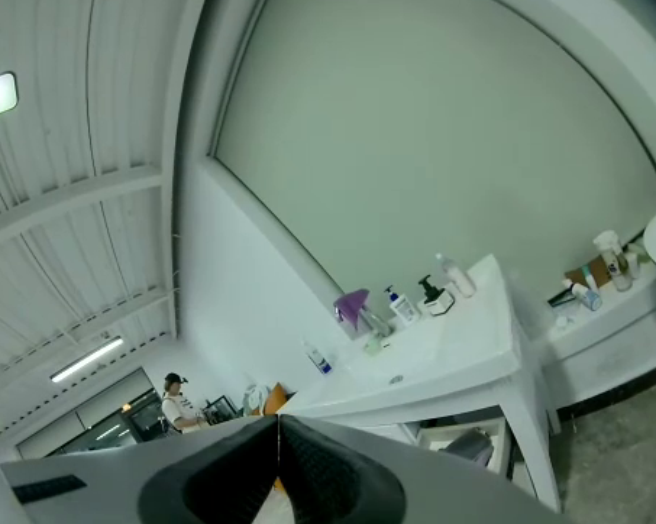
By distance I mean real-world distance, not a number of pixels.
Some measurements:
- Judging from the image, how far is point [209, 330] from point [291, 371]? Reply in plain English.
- 4.6 feet or so.
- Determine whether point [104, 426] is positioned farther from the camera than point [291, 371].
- yes
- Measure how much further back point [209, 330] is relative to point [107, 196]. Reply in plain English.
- 4.1 feet, approximately.
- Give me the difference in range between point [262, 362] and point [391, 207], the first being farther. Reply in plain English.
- 2.7 feet.
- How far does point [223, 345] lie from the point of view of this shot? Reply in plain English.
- Maybe 7.3 feet.
